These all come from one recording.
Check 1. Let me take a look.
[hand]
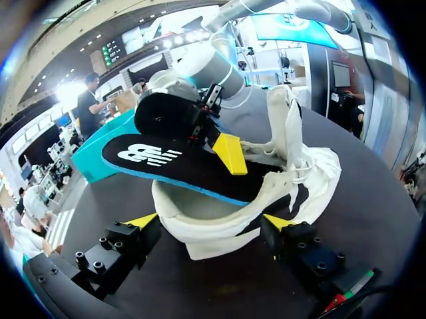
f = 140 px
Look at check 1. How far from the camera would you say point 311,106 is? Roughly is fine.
roughly 59 inches
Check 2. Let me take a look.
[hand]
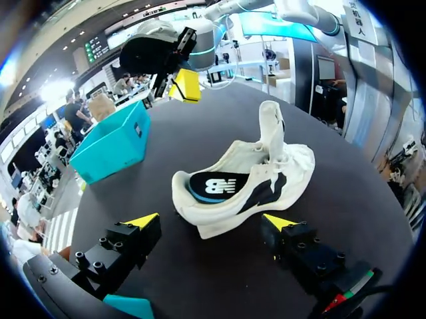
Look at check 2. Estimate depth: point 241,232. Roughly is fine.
roughly 9 inches
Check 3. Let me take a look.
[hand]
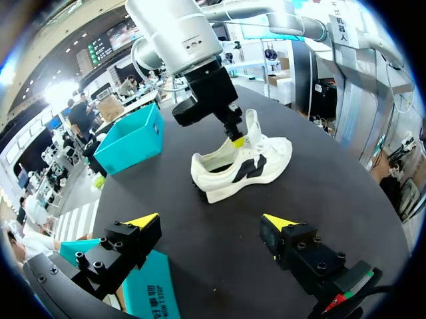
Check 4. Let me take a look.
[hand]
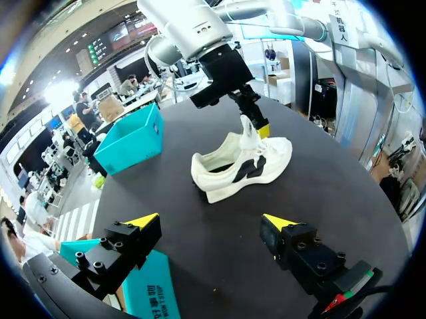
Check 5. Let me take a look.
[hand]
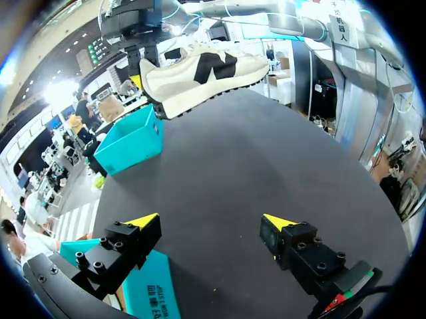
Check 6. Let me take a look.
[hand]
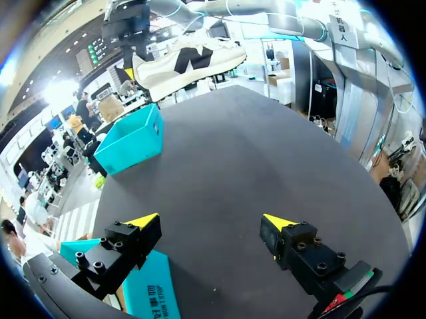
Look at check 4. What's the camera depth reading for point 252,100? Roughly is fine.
roughly 9 inches
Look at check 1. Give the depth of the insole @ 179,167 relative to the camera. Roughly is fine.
roughly 5 inches
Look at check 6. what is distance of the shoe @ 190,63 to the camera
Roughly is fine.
roughly 9 inches
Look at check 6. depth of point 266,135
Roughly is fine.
roughly 19 inches
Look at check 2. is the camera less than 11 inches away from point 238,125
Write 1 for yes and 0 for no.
0
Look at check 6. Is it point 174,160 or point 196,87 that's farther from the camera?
point 196,87
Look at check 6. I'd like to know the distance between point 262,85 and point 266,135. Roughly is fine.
roughly 141 inches
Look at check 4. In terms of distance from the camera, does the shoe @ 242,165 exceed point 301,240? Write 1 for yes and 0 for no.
1
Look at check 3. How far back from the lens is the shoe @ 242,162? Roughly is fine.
roughly 12 inches
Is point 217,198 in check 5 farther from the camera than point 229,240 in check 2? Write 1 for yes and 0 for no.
1
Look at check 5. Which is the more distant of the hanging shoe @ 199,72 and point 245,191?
point 245,191
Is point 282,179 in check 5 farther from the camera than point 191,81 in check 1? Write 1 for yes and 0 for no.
1
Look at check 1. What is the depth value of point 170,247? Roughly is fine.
roughly 7 inches
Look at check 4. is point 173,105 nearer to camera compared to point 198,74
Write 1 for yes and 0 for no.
1
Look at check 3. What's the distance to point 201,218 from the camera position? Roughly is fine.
roughly 13 inches
